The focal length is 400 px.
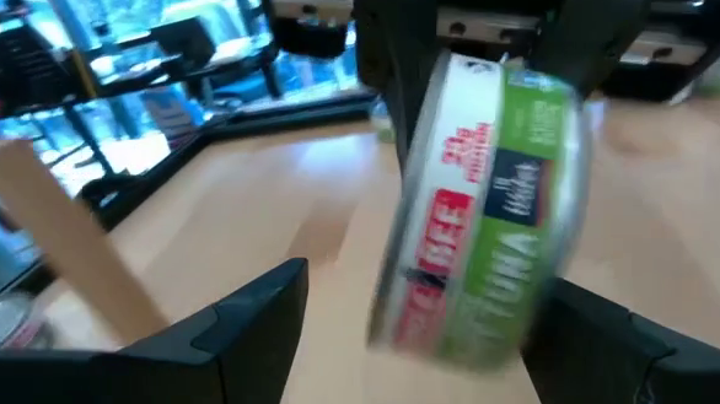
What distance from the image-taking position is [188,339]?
0.208ft

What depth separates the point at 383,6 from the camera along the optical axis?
5.36 inches

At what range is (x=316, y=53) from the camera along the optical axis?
0.184 m

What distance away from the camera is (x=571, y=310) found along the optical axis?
0.073m

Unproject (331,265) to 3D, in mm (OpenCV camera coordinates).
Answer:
(-22, 48, 301)

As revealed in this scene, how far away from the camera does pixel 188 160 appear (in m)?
0.577

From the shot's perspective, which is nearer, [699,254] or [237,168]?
[699,254]

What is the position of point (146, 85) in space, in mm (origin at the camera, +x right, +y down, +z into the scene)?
(-1129, -618, 2131)

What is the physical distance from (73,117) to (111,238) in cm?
246.0

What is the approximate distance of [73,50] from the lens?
204.2cm

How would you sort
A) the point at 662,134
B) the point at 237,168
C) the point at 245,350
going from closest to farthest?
the point at 245,350 → the point at 662,134 → the point at 237,168

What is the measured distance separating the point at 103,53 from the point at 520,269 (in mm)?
2647

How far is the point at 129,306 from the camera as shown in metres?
0.166

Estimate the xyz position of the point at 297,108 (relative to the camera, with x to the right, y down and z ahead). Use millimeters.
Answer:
(-96, -145, 624)

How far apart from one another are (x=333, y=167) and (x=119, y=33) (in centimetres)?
246.1

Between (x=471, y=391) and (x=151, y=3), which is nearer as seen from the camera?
(x=471, y=391)

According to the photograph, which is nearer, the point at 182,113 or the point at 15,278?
the point at 15,278

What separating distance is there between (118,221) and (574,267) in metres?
0.466

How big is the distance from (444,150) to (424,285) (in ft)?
0.088

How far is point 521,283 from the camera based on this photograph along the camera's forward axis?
0.246 ft

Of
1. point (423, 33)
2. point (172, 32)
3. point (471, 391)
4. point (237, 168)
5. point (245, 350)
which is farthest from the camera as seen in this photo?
point (172, 32)

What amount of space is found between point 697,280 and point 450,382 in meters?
0.150

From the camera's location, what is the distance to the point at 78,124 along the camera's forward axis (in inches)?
93.74
